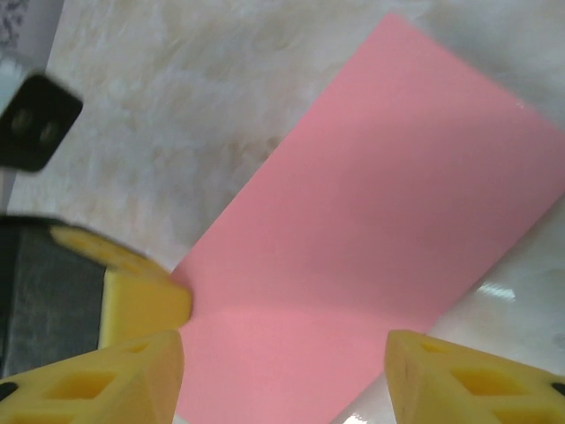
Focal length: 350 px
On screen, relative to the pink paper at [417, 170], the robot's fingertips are lower.
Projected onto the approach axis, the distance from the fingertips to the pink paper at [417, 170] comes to 6.0 cm.
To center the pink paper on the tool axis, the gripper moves 5.2 cm right and 3.0 cm up.
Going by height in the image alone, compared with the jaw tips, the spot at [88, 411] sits lower.
